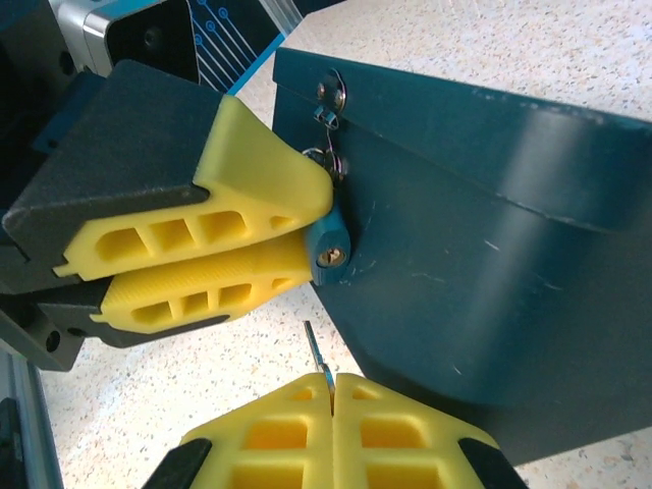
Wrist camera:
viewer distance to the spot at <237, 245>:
10.4 cm
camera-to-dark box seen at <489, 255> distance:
6.8 cm
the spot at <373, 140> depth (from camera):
9.8 cm
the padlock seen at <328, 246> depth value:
10.9 cm
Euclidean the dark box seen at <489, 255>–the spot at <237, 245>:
6.3 cm
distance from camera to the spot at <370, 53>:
48.3 cm
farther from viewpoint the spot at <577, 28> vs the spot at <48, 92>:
the spot at <577, 28>
